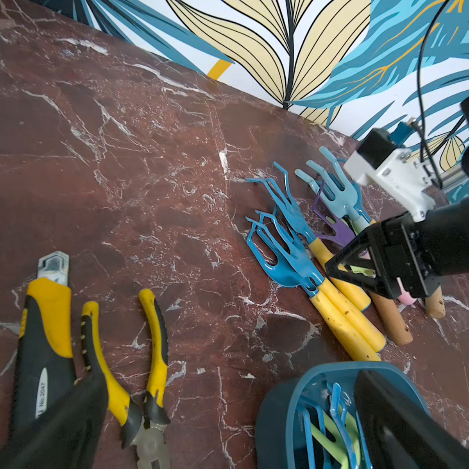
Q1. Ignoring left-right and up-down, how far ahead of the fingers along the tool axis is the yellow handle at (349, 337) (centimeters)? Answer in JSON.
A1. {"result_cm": 15.4}

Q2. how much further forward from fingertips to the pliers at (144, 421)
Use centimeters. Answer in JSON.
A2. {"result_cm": 4.8}

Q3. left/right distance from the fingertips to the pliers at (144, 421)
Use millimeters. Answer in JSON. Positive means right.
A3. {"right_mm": -62}

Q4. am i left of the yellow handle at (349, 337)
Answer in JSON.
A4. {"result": true}

